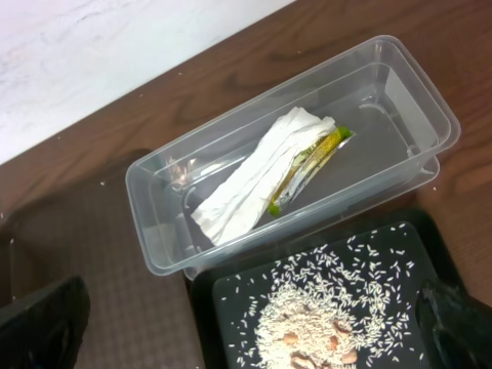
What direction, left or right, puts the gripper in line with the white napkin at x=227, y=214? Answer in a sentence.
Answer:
To grasp the white napkin, the jaws have to slide left.
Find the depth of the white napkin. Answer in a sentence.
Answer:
The white napkin lies at roughly 409 millimeters from the camera.
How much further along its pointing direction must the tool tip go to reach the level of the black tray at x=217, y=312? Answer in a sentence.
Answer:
The black tray lies ahead of the gripper tips, along the gripper axis, by 227 millimeters.
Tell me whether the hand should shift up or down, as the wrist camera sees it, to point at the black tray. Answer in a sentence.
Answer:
To point straight at the black tray, the robot's hand shifts in its camera picture down.
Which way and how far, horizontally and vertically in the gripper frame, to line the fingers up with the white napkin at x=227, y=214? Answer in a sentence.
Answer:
To center the white napkin at x=227, y=214 on the tool axis, the gripper moves 28 millimeters to the left and 134 millimeters down.
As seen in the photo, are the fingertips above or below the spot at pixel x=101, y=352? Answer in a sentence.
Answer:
In the photo, the fingertips are above the spot at pixel x=101, y=352.
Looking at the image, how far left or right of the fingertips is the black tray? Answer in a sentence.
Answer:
Taken left-right from the claw, the black tray is located 38 millimeters to the left.
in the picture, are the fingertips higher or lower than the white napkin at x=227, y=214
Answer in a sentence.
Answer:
The fingertips are lower in the picture.
